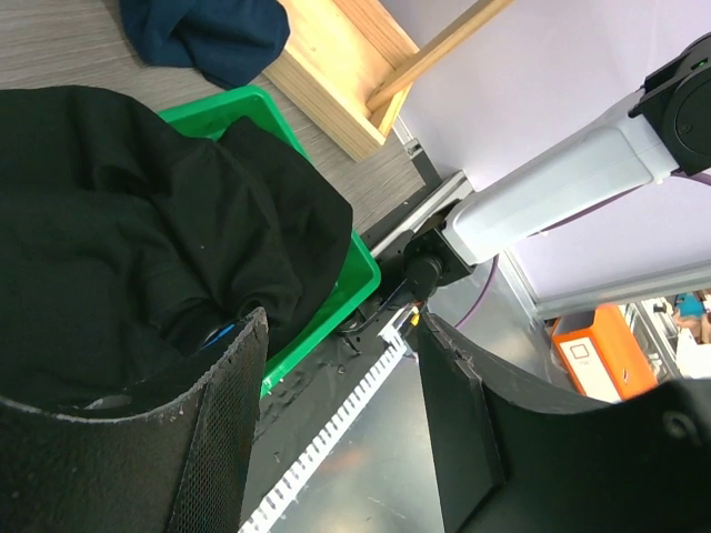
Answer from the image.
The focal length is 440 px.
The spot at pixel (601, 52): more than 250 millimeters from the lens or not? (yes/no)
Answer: yes
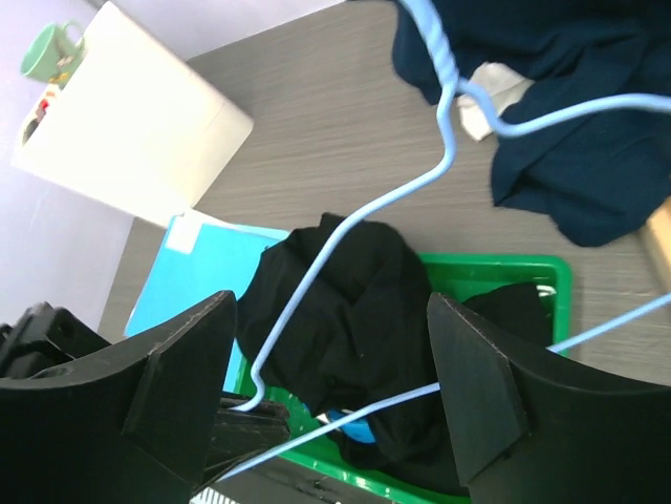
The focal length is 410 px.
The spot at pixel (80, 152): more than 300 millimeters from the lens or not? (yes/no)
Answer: yes
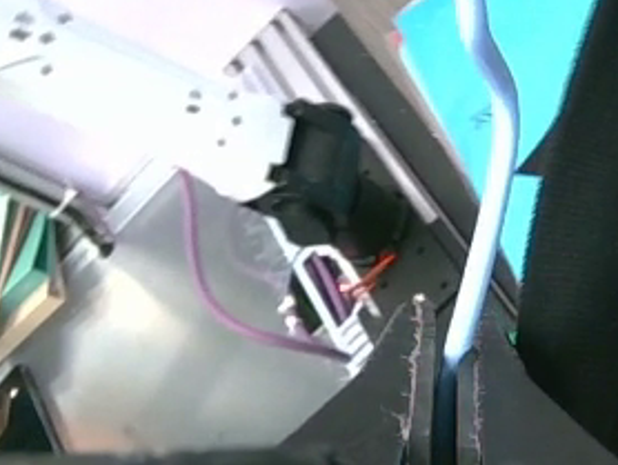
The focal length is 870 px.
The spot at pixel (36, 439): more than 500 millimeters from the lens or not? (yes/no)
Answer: yes
